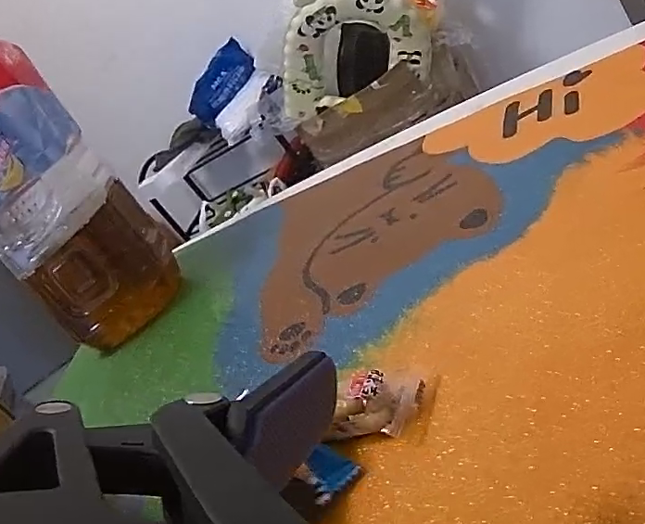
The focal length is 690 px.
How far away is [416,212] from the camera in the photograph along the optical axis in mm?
370

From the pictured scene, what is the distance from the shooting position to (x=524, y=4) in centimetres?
169.8

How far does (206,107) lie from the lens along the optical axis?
2.063 meters

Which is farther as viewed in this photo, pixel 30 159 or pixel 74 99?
pixel 74 99

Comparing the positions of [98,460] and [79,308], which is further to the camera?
[79,308]

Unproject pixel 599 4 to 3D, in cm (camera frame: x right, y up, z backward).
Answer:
(70.8, 68.1, -162.5)

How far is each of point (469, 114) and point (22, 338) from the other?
3.061 metres

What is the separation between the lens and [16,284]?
290.6cm

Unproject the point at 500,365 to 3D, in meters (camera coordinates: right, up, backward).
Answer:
(0.063, -0.038, -0.242)

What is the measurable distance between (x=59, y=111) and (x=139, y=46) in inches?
73.13

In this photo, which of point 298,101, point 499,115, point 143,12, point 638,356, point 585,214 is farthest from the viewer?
point 143,12

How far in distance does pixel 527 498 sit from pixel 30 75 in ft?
1.438

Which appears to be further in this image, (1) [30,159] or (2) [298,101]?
(2) [298,101]

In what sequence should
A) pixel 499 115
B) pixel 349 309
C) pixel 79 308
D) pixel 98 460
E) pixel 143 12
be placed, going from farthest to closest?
pixel 143 12 → pixel 79 308 → pixel 499 115 → pixel 349 309 → pixel 98 460

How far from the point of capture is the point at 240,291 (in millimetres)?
445

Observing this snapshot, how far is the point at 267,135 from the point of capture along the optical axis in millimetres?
1797

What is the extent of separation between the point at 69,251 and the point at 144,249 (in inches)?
2.24

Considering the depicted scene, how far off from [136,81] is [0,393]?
1.197 metres

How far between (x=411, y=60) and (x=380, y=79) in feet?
0.289

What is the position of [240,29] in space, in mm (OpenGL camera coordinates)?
(-273, 693, -2029)

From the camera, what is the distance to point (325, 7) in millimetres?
1506

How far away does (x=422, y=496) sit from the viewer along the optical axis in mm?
221

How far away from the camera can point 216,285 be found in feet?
1.572
